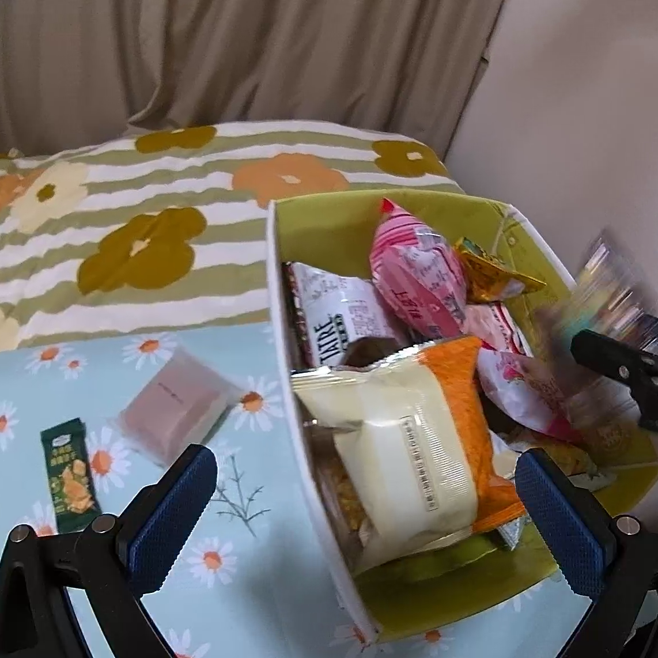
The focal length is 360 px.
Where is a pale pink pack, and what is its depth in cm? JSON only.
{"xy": [417, 272], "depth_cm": 24.5}
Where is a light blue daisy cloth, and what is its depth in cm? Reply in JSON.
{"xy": [247, 610], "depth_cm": 20.0}
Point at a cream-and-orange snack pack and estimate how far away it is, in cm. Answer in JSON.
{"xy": [413, 443], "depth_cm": 14.9}
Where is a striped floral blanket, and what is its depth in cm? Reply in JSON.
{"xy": [144, 233], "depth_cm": 61.5}
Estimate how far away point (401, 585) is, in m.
0.207
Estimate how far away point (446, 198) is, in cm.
32.7
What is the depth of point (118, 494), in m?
0.221
